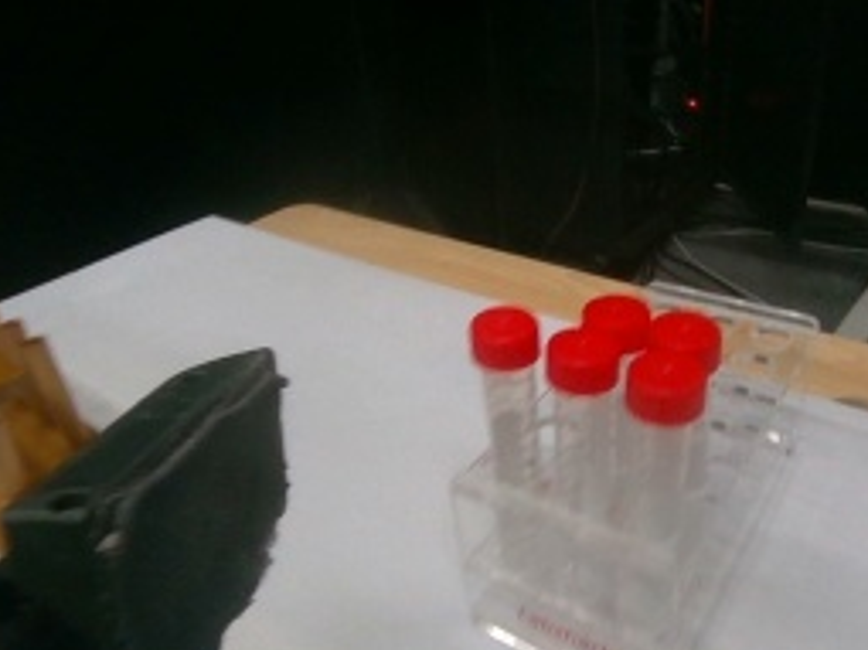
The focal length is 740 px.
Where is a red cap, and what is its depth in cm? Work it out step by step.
Position in the image: (505, 325)
Opposite edges: (471, 338), (536, 338)
Size in the image = 536 - 471 = 65 px
Real size ≈ 1.8 cm
Depth = focal length × real size / size in the image = 740 × 1.8 / 65 = 20.5 cm
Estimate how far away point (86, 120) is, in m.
1.120
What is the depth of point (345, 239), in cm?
64.1
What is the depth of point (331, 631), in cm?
28.0
